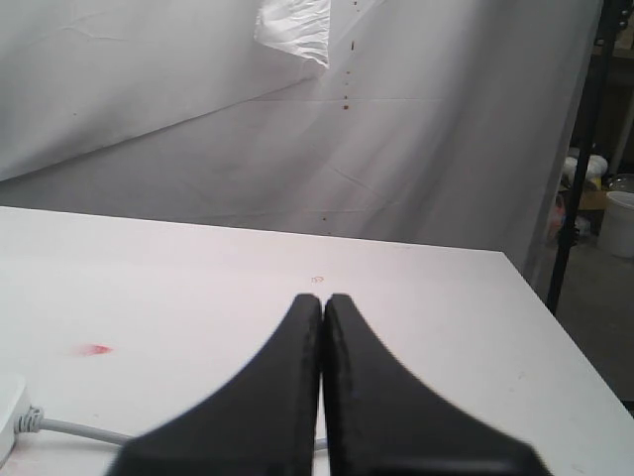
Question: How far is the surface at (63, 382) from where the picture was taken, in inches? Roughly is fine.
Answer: 16 inches

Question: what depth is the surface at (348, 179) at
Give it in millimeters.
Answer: 1057 millimeters

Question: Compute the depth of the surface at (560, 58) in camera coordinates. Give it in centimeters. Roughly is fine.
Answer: 103 centimeters

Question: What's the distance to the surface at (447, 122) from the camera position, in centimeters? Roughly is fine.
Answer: 104 centimeters

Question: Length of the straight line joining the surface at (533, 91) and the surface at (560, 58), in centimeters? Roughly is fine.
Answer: 8 centimeters

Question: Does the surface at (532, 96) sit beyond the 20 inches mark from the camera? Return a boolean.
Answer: true

